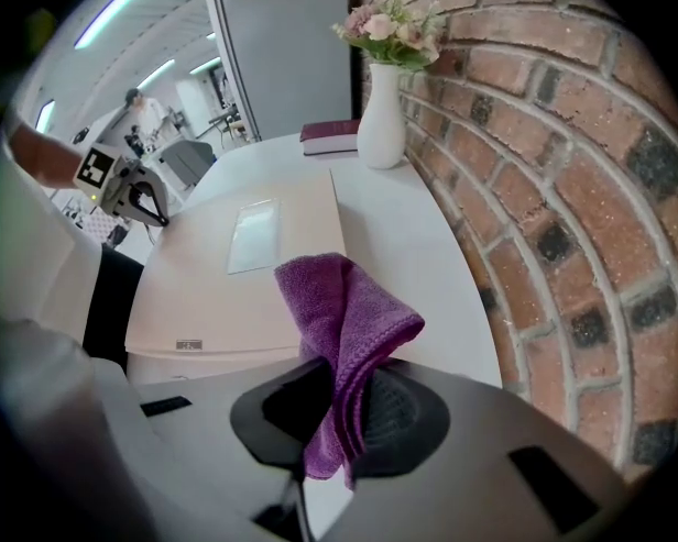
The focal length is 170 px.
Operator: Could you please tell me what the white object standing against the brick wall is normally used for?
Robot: Holding flowers
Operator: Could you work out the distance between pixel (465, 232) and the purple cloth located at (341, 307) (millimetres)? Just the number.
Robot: 247
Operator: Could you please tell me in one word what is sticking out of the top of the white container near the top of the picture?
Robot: Flowers
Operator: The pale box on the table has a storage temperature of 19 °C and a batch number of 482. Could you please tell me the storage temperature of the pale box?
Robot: The storage temperature of the pale box is 19 °C.
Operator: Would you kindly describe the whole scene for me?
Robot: A gripper in the foreground works over a white table beside a curved-looking brick wall, with a pale flat box and several other items on the table. A second gripper is visible on the left. In the background there is a bright room with ceiling lights and a person wearing a cap.
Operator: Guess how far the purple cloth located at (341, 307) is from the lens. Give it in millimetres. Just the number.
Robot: 105
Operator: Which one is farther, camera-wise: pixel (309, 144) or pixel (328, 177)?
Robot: pixel (309, 144)
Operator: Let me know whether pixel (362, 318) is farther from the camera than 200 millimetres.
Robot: no
